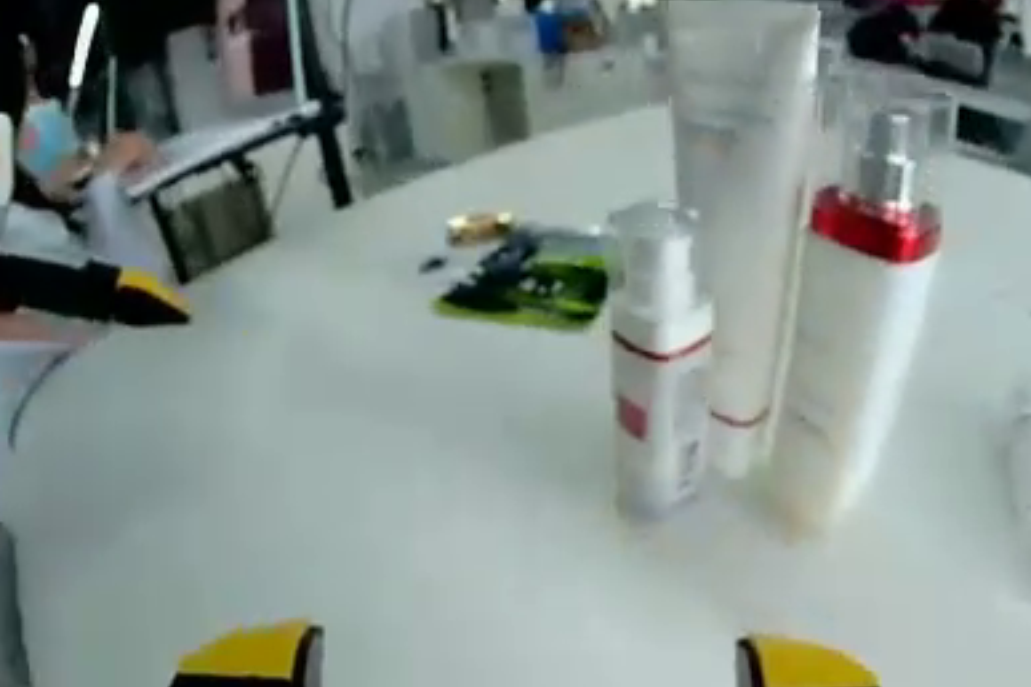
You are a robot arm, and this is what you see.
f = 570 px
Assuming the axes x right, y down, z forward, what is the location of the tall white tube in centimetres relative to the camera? 6.7, -5.2, 16.9
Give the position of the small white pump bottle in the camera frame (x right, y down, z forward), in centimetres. 3.9, -0.4, 17.4
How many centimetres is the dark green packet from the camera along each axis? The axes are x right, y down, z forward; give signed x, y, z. 0.4, -7.3, 40.2
